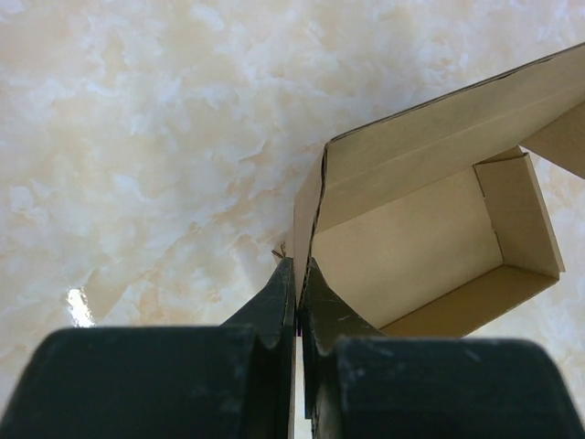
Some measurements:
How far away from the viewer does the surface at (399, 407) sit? Approximately 2.9 centimeters.
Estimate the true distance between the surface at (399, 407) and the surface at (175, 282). It comes to 23.9 centimeters.
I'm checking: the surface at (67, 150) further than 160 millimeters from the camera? yes
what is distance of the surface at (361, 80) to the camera It's roughly 28.0 centimeters from the lens.
